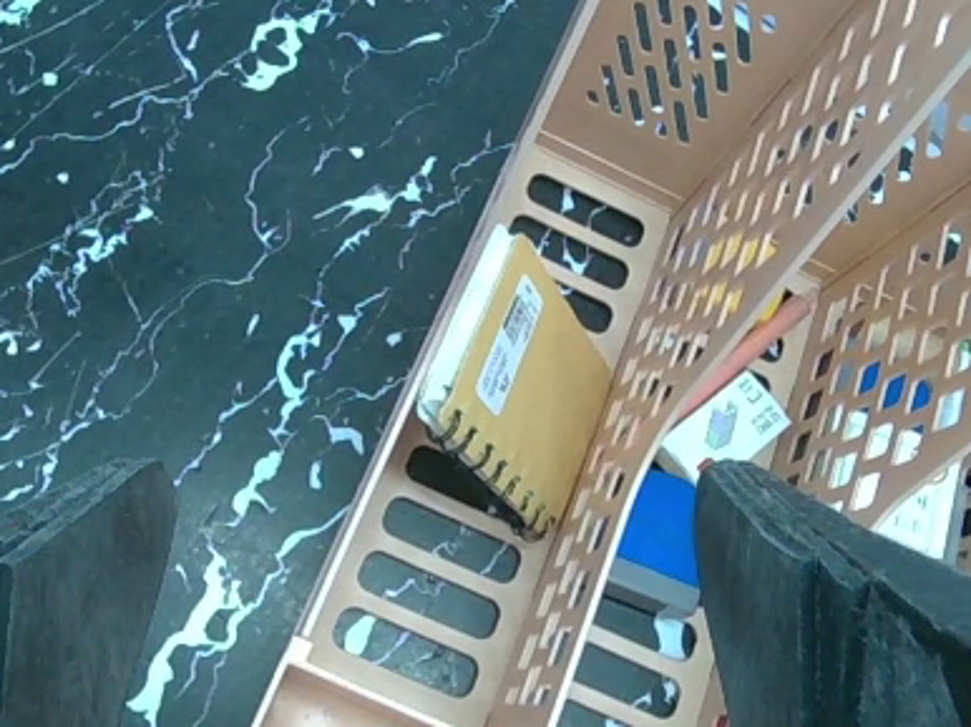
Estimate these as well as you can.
Which side of the photo is the peach slotted organizer near x=919, y=54 not on, right or left?
=> left
In which direction, left or right, would the peach slotted organizer near x=919, y=54 travel across the frame if it were taken away from the middle?
=> right
